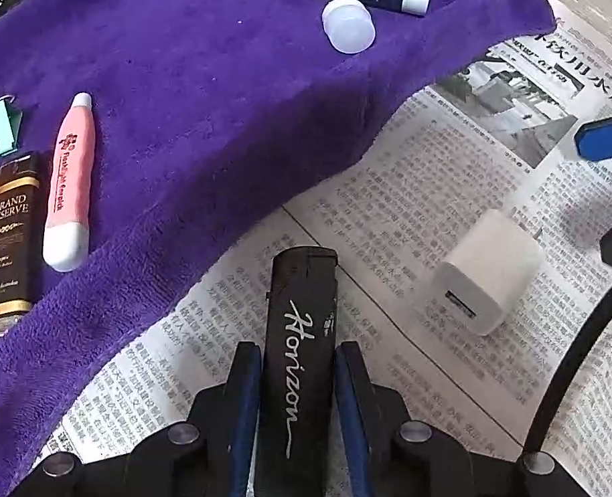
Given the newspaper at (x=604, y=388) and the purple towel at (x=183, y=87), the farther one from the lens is the purple towel.
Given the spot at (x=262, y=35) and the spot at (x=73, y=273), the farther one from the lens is the spot at (x=262, y=35).
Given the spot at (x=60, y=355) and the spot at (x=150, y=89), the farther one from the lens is the spot at (x=150, y=89).
